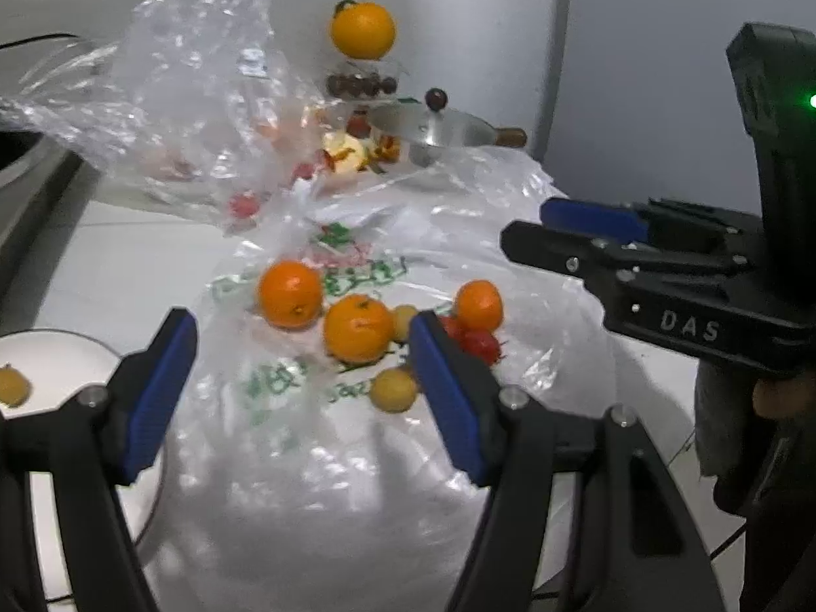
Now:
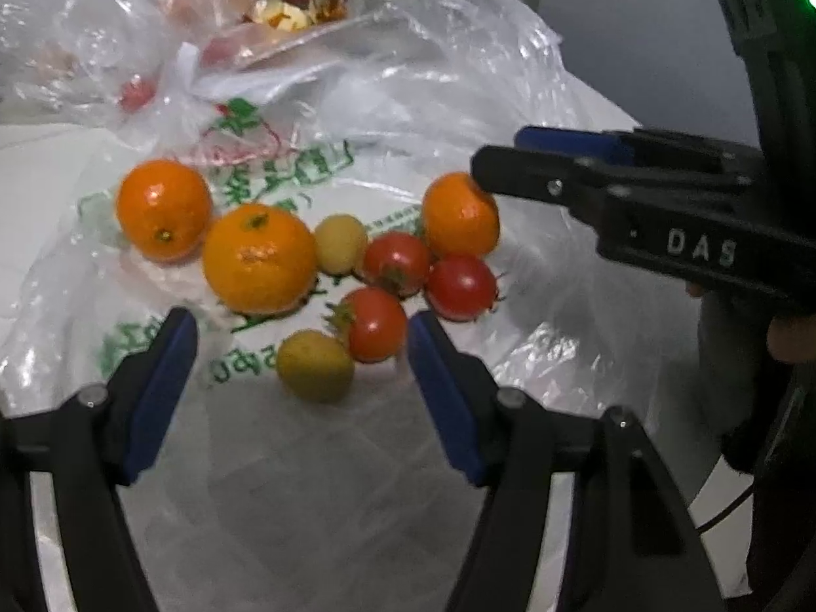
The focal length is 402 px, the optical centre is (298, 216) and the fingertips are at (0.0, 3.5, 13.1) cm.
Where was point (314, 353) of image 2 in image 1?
[395, 380]
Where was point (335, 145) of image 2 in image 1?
[395, 259]
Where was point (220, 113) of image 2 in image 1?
[321, 231]
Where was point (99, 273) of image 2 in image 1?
[238, 332]
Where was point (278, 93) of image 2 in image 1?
[363, 221]
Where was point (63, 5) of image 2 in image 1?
[193, 123]
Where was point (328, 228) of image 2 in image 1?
[399, 312]
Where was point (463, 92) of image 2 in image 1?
[484, 222]
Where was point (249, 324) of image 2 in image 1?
[347, 369]
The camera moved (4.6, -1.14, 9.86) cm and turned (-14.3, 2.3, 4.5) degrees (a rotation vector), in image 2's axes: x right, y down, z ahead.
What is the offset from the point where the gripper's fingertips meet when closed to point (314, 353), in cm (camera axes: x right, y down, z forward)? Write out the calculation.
Match in image 1: (395, 380)
Lens distortion: too large to triangulate
Depth by eye ≈ 12.6 cm
Right of the camera ≈ 0.5 cm
Down from the camera ≈ 4.5 cm
From the fingertips = (right, down, depth) - fingertips = (0.5, 4.5, 12.6) - (0.0, 3.5, 13.1) = (0.5, 1.0, -0.5) cm
Between the fingers? yes
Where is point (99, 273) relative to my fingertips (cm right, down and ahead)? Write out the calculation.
Match in image 1: (238, 332)
Lens distortion: too large to triangulate
Depth by eye ≈ 16.7 cm
Right of the camera ≈ -9.1 cm
Down from the camera ≈ 2.6 cm
From the fingertips = (right, down, depth) - fingertips = (-9.1, 2.6, 16.7) - (0.0, 3.5, 13.1) = (-9.1, -0.9, 3.6) cm
Between the fingers? no
